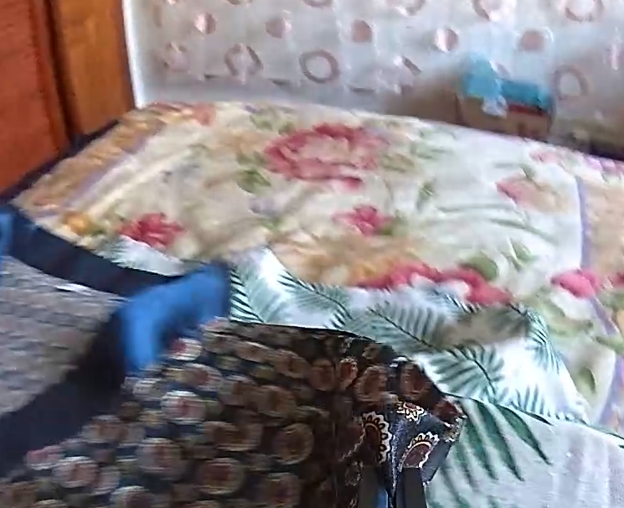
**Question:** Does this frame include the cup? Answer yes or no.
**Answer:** no

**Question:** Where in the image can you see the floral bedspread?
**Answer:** [359, 199]

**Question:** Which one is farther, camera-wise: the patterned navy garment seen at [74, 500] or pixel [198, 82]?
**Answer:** pixel [198, 82]

